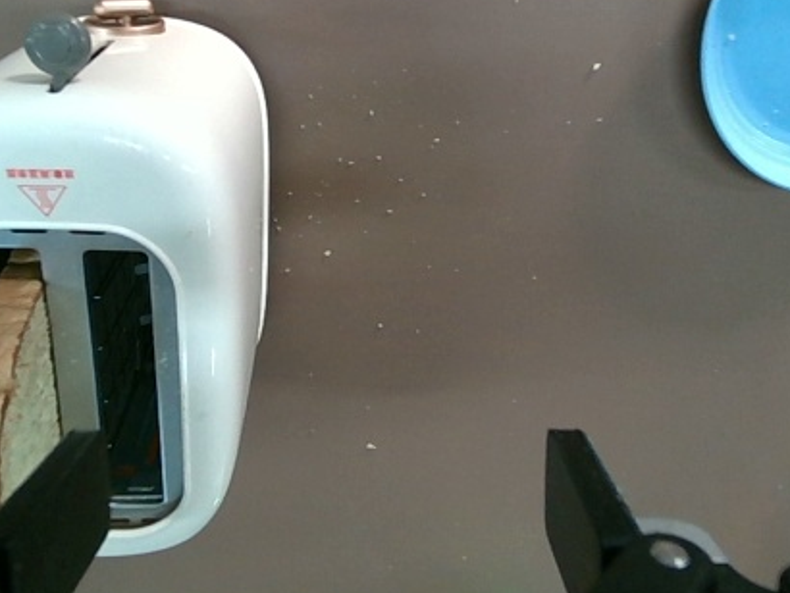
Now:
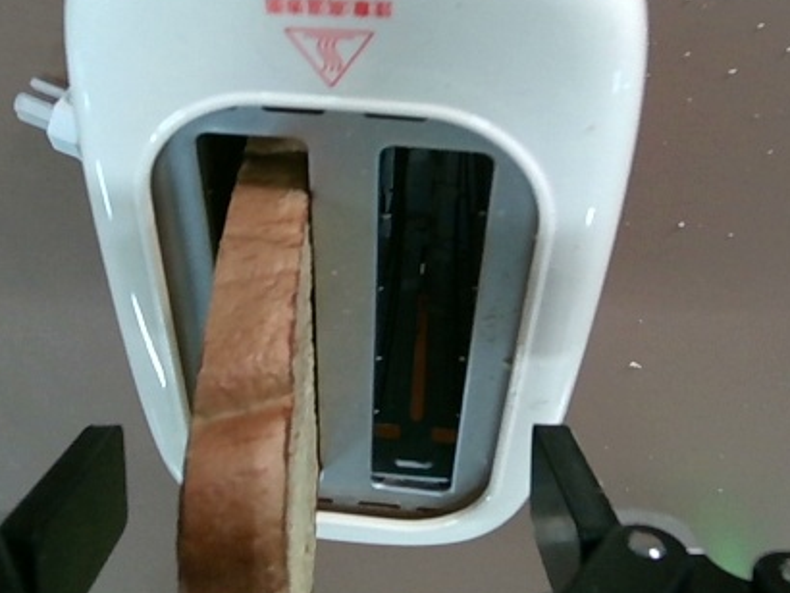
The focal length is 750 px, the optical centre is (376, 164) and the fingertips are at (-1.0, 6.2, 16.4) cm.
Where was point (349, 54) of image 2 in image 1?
[54, 198]
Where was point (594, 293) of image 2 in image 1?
[231, 338]
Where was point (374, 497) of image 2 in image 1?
[110, 515]
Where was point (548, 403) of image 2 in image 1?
[209, 416]
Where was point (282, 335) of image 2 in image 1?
[9, 353]
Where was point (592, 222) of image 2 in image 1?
[208, 288]
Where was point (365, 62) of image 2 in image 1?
[64, 202]
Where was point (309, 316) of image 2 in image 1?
[44, 359]
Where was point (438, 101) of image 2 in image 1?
[107, 221]
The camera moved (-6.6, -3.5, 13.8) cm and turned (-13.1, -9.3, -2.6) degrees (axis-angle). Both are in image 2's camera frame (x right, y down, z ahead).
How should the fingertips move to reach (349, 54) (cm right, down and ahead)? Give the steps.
Match in image 1: (54, 198)
Lens distortion: small
Without the rotation = (54, 198) rotated by (13.1, 9.3, 2.6) degrees = (189, 16)
Disparity in x = 189 − 349 = -160 px
Pixels from centre = 189 − 376 = -187 px
Depth = (focal length × move right − pixels from centre × move ahead) / disparity = (750 × (-6.6) − (-187) × 13.8) / (-160) = (-4950 − (-2580.6)) / (-160) = -2369.4 / (-160) = 14.8 cm
Right of the camera = (x − centre x) × depth / focal length = (349 − 376) × 14.8 / 750 = -0.5 cm
Down from the camera = (y − centre y) × depth / focal length = (54 − 164) × 14.8 / 750 = -2.2 cm
From the fingertips = (right, down, depth) − fingertips = (-0.5, -2.2, 14.8) − (-1.0, 6.2, 16.4) = (0.5, -8.4, -1.6) cm
Between the fingers? no
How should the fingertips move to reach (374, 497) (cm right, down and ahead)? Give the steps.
Match in image 1: (110, 515)
Lens distortion: small
Without the rotation = (110, 515) rotated by (13.1, 9.3, 2.6) degrees = (245, 305)
Disparity in y = 305 − 497 = -192 px
Pixels from centre = 305 − 164 = 141 px
Depth = (focal length × move down − pixels from centre × move ahead) / disparity = (750 × (-3.5) − 141 × 13.8) / (-192) = (-2625 − 1945.8) / (-192) = -4570.8 / (-192) = 23.8 cm
Right of the camera = (x − centre x) × depth / focal length = (374 − 376) × 23.8 / 750 = -0.1 cm
Down from the camera = (y − centre y) × depth / focal length = (497 − 164) × 23.8 / 750 = 10.6 cm
From the fingertips = (right, down, depth) − fingertips = (-0.1, 10.6, 23.8) − (-1.0, 6.2, 16.4) = (0.9, 4.4, 7.4) cm
Between the fingers? no
